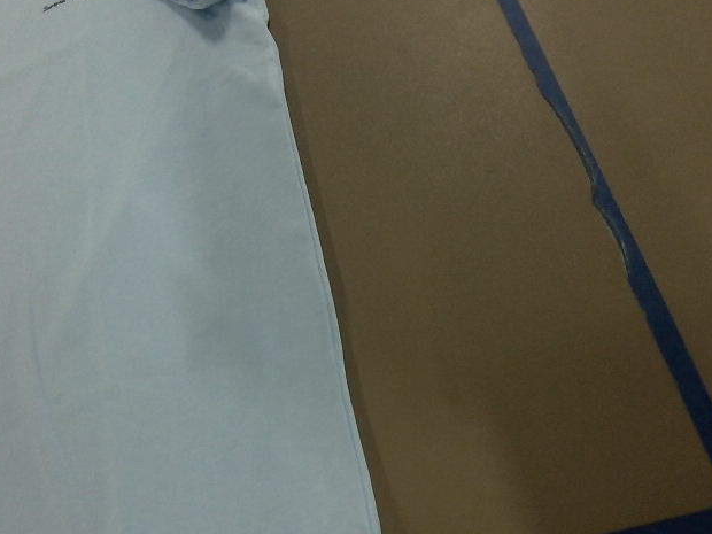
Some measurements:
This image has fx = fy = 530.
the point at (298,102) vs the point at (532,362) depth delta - 7.9 cm
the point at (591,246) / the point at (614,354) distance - 5.1 cm
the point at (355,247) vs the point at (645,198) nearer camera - the point at (645,198)
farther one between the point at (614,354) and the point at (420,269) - the point at (420,269)
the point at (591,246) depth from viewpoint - 24.9 cm
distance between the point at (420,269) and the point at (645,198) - 11.0 cm
